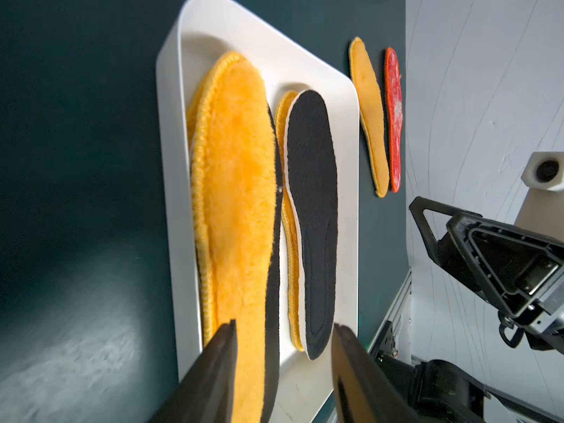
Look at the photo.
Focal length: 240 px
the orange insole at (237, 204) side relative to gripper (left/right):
left
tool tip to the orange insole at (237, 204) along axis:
5.4 centimeters
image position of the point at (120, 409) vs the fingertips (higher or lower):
lower
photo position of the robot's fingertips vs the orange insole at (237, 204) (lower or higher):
lower
